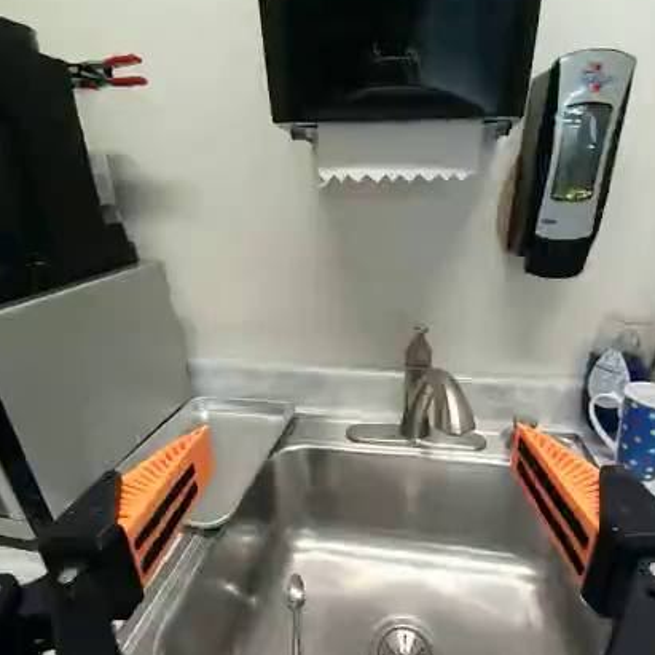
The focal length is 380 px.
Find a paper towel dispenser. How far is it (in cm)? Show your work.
Position in the image: (400, 31)
Edge pixels: (263, 37), (534, 37)
Apparent size = 534 - 263 = 271 px
Real size ≈ 28.7 cm
Depth = focal length × real size / apparent size = 380 × 28.7 / 271 = 40.2 cm
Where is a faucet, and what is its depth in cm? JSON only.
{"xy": [439, 407], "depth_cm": 48.3}
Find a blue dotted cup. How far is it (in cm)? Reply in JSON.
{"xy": [652, 426], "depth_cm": 56.7}
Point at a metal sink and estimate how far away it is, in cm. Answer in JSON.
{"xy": [376, 564], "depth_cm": 70.3}
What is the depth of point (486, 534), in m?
0.69
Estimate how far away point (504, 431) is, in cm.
73.9
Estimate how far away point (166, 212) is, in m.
0.73
